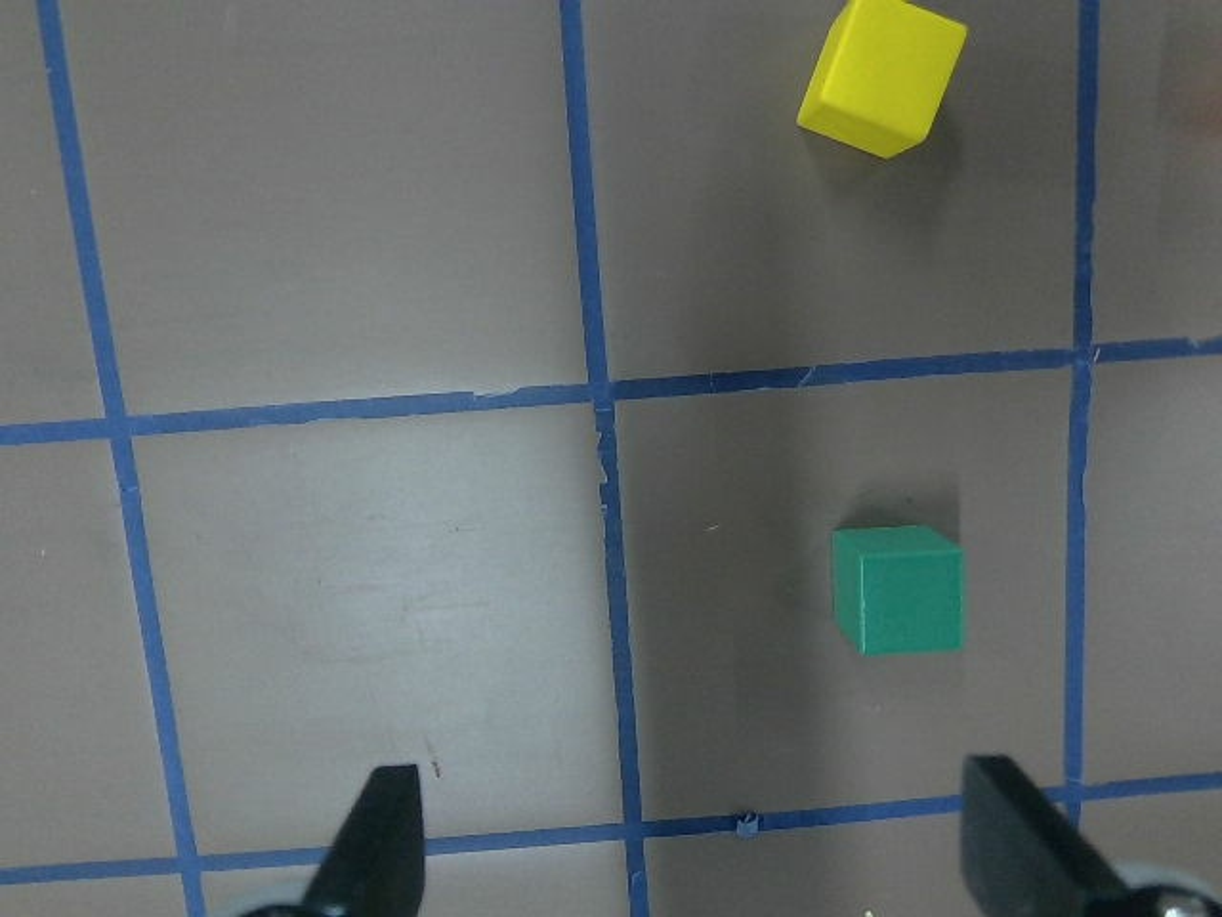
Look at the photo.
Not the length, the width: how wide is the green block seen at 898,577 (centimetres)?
Close to 6.0 cm.

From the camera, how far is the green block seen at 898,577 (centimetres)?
Roughly 41.1 cm.

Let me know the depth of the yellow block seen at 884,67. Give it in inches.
14.7 in.

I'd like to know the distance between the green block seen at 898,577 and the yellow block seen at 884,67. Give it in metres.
That's roughly 0.224 m.

